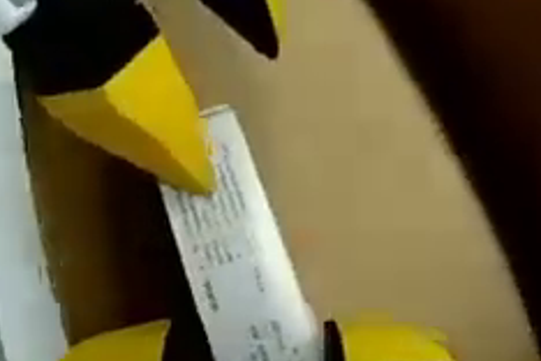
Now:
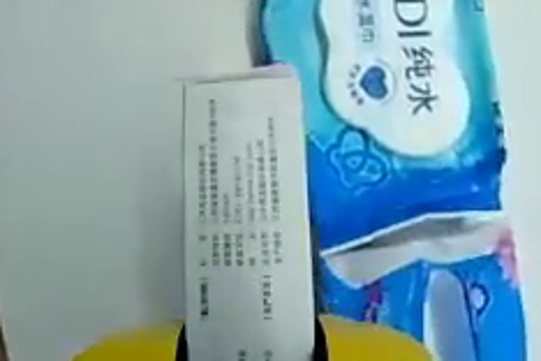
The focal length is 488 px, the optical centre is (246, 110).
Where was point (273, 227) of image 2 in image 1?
moved
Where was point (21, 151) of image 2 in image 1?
out of view
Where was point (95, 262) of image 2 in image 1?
out of view
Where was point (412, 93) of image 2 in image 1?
out of view
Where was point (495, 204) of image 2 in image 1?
out of view
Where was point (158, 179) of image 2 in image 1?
out of view
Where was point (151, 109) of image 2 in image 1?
out of view
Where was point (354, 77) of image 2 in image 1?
out of view
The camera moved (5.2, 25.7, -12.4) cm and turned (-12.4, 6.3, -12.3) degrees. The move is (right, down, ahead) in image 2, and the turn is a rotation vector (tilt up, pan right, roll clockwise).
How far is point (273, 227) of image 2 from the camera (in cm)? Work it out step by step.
In image 1: it moved, so can't triangulate
Depth by eye ≈ 10.2 cm
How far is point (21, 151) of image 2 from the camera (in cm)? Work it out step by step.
In image 1: out of view, so can't triangulate
Depth by eye ≈ 26.9 cm
